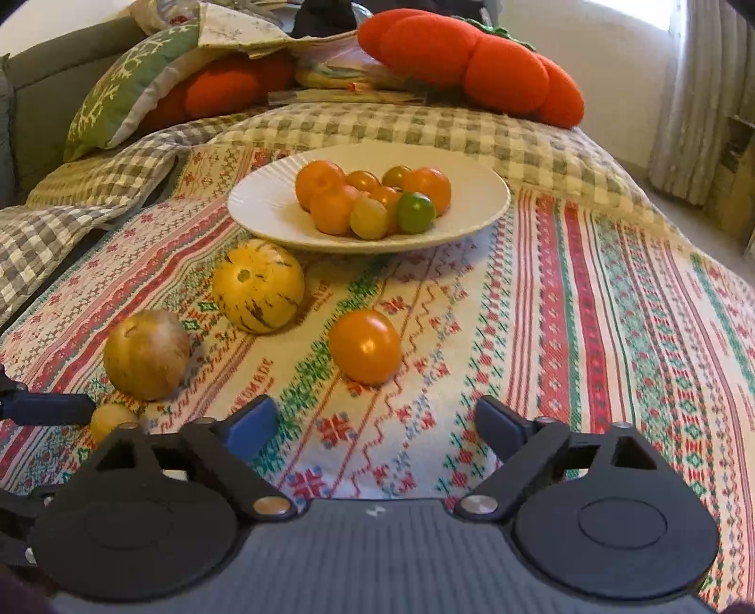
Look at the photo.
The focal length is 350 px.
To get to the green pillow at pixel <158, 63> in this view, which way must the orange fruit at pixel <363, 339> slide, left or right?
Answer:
left
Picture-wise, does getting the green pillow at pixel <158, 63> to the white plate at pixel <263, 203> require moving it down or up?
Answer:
down
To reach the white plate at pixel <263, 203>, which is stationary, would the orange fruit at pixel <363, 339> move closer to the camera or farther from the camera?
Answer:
farther
